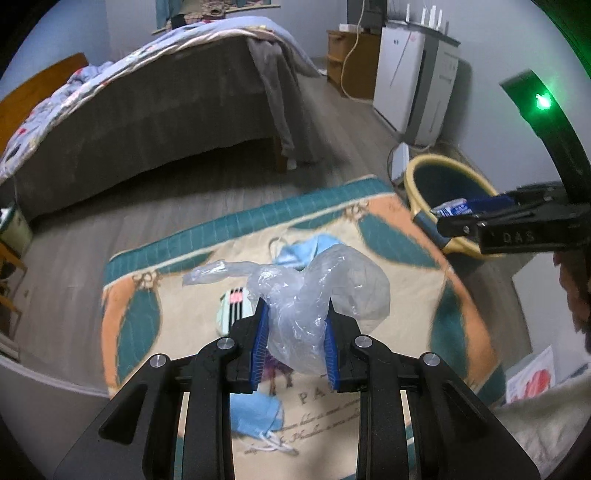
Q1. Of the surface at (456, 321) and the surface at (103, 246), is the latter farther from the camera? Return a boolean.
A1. True

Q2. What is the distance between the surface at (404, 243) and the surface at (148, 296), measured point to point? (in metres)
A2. 0.369 m.

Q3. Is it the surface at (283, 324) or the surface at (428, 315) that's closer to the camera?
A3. The surface at (283, 324).

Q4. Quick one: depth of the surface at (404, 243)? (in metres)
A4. 0.300 m.

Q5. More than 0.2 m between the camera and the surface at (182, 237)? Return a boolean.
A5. True

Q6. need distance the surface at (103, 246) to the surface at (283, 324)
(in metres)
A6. 0.836 m.

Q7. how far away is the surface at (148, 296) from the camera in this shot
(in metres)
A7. 0.261 m.

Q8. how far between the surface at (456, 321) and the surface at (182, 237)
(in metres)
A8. 0.400 m.

